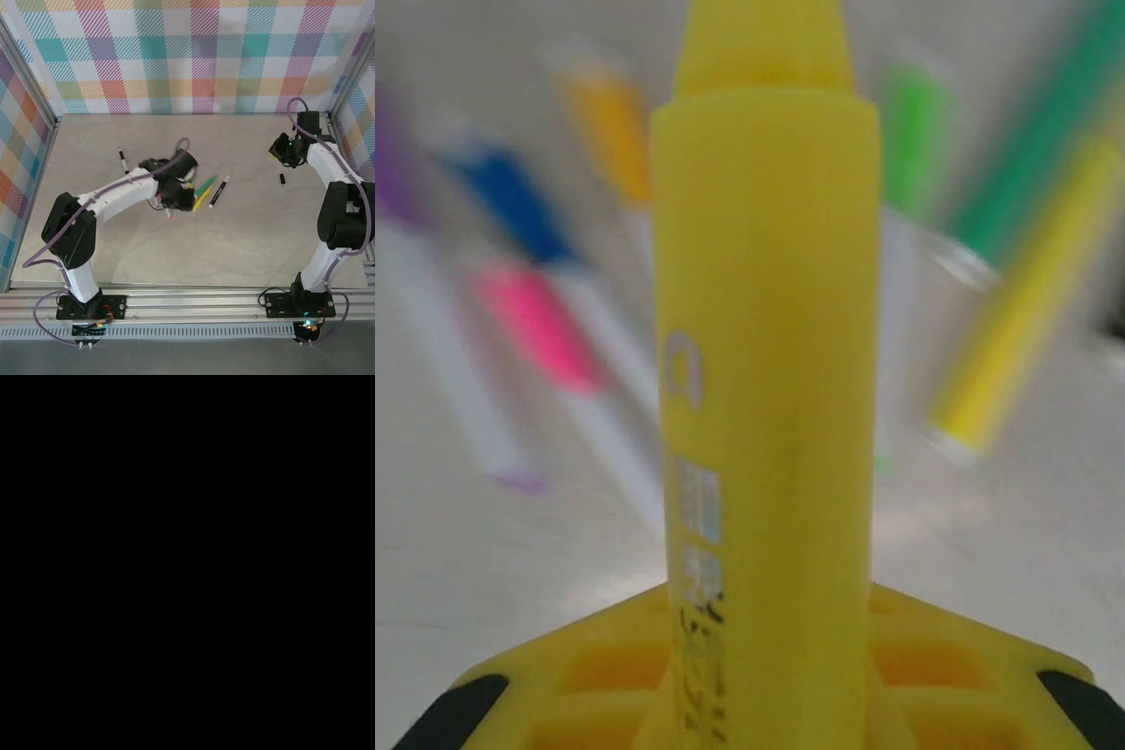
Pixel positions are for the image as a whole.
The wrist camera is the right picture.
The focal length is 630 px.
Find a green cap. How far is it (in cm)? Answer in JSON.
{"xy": [910, 134], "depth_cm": 16.7}
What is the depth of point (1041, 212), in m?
0.184
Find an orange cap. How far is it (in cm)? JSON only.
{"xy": [605, 116], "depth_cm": 15.3}
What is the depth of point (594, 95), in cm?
15.3
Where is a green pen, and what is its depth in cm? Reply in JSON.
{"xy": [1054, 126], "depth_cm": 17.7}
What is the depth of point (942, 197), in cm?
18.3
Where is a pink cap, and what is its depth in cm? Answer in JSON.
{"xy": [536, 325], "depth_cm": 15.7}
